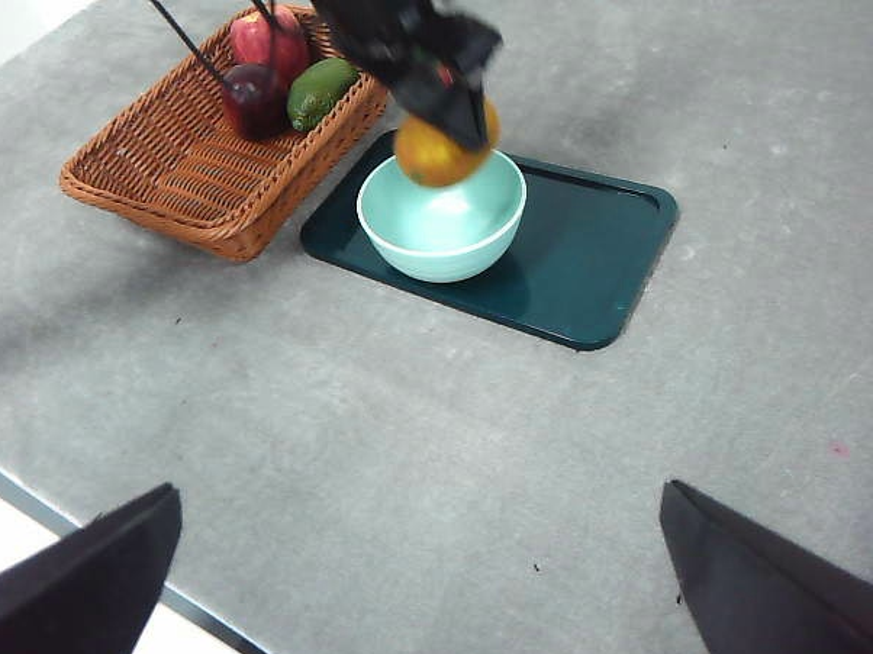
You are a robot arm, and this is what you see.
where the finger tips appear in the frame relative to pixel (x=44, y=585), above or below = Above
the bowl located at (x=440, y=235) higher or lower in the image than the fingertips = Higher
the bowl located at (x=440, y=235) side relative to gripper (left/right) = Right
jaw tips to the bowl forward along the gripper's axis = 0.390 m
